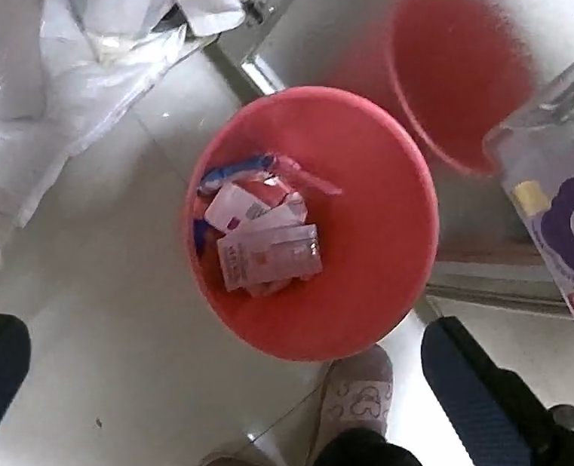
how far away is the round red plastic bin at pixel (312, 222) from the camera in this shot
Somewhere near 21.5 inches.
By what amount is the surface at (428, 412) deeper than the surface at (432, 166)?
Around 10.5 inches deeper.
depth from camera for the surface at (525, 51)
Its depth is about 9.1 inches.
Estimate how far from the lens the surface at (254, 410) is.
Its depth is about 22.7 inches.
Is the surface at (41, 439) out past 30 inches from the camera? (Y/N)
N
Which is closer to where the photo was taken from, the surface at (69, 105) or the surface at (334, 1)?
Closer: the surface at (334, 1)
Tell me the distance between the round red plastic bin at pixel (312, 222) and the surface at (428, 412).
14.5 inches
